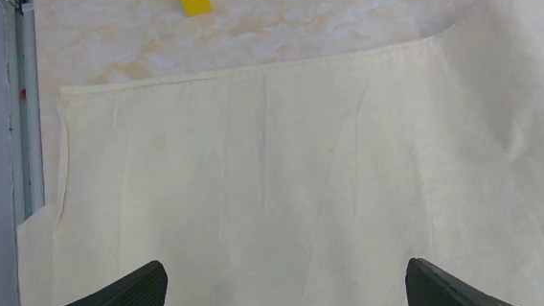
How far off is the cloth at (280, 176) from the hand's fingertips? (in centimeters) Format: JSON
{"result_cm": 20.9}
